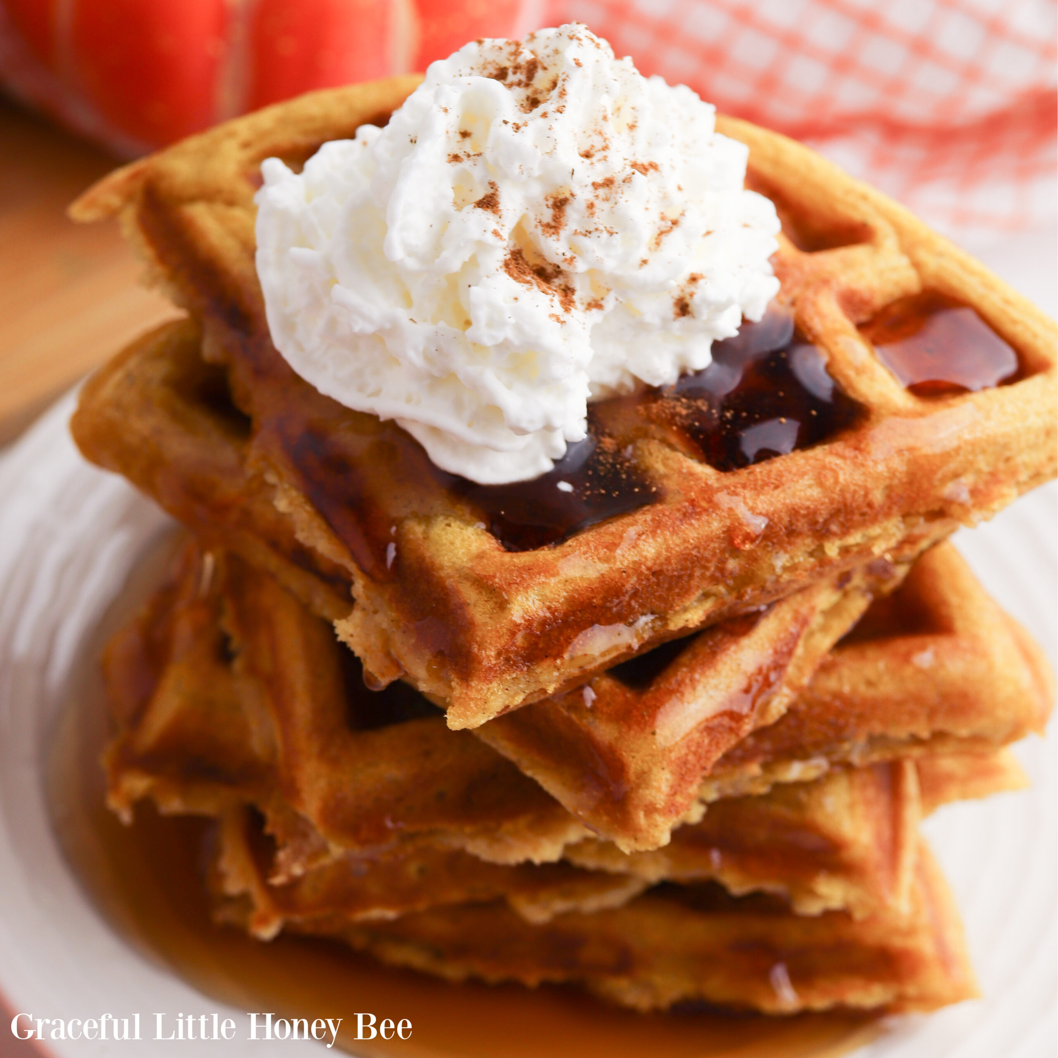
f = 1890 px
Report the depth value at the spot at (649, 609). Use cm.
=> Approximately 23.7 cm
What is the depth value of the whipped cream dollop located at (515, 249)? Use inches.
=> Approximately 9.4 in
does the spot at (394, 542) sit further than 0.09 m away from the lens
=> Yes
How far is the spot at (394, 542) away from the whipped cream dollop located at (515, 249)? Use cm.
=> Approximately 4.0 cm
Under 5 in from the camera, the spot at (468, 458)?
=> No
